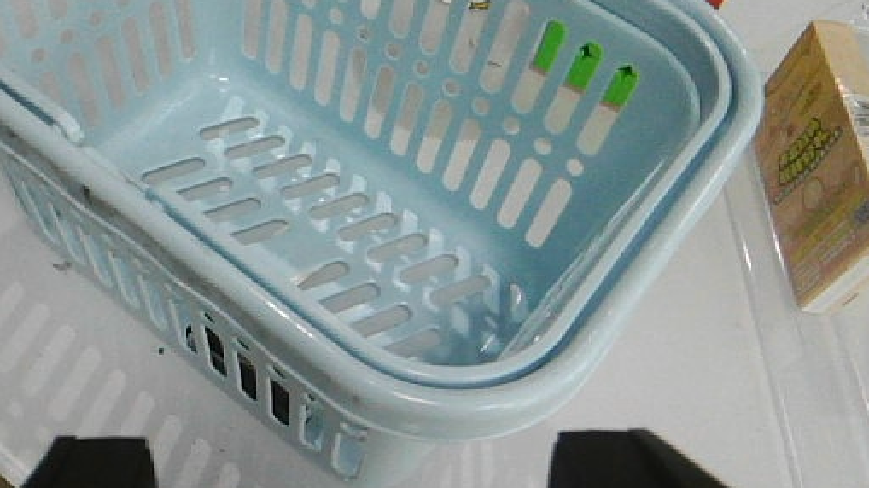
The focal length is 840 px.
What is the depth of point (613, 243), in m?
0.277
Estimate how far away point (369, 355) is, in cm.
24.4
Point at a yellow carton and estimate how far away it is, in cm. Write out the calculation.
Location: (818, 162)
Endpoints: (820, 21), (820, 309)
Span in pixels = 309 - 21 = 288 px
Real span ≈ 17.2 cm
Depth = focal length × real span / span in pixels = 840 × 17.2 / 288 = 50.2 cm
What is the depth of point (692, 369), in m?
0.469
